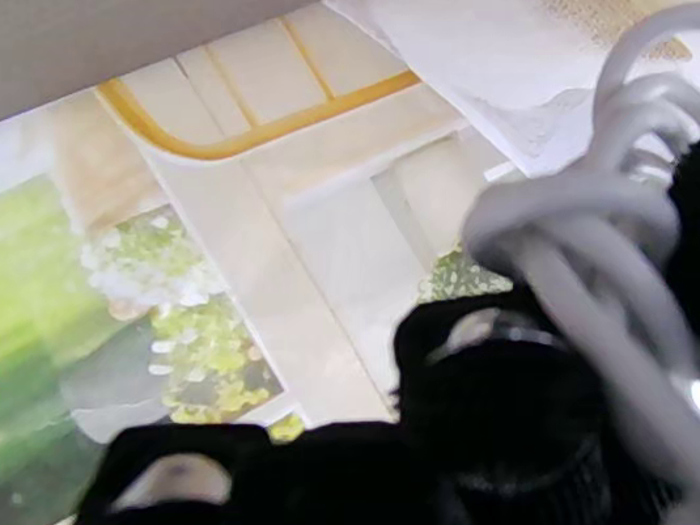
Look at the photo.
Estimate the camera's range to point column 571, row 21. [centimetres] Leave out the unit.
52.7
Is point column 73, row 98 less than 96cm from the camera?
Yes.
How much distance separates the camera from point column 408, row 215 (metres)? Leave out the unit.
0.466
